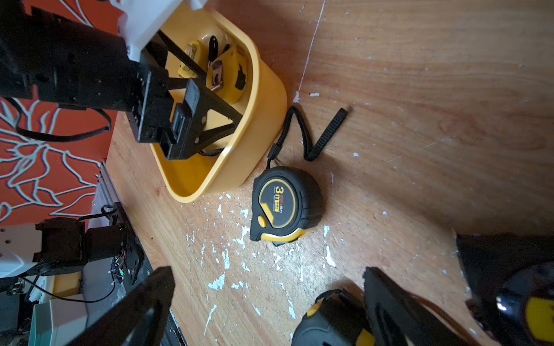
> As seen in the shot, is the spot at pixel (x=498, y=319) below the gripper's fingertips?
yes
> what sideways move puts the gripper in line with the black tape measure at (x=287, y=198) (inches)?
right 0.5 in
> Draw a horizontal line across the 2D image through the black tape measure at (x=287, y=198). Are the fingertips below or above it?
below
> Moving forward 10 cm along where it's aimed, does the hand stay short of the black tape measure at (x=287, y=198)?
no
